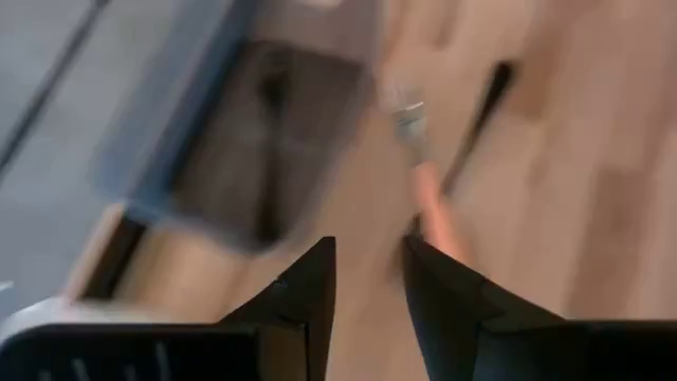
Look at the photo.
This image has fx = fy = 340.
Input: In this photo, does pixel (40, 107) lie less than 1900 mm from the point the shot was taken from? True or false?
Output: true
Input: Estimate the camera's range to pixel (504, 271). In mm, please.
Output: 247 mm
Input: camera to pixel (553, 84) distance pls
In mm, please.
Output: 278 mm
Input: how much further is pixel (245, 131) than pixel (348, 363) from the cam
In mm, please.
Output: 53 mm
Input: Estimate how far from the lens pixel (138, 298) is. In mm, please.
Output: 272 mm
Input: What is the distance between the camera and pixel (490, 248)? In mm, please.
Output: 252 mm
